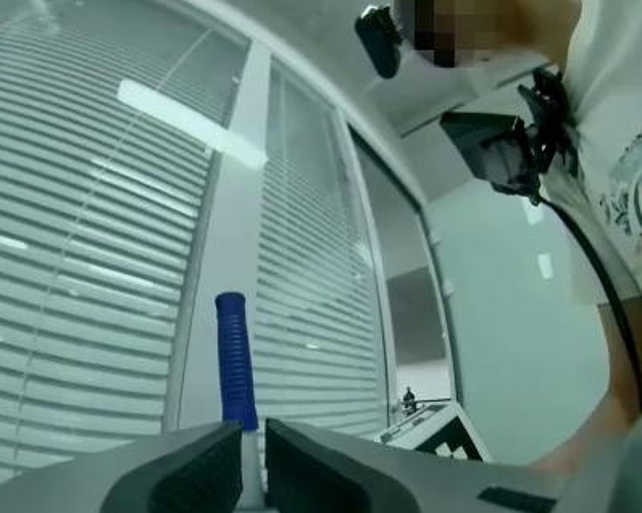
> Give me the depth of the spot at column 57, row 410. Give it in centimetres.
11.0 cm
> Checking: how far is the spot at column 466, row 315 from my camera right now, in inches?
54.4 in
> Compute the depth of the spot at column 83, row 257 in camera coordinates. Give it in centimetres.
19.1 cm
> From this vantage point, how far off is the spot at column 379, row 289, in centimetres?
69.7 cm
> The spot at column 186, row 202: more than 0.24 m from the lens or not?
yes
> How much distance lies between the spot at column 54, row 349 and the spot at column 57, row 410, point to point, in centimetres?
6.3 cm
